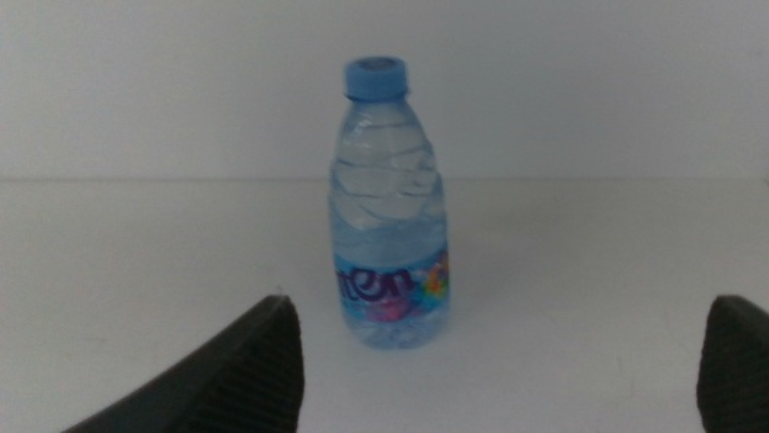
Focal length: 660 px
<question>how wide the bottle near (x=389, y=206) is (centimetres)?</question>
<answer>6.3 centimetres</answer>
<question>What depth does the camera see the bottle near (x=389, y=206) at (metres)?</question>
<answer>0.344 metres</answer>
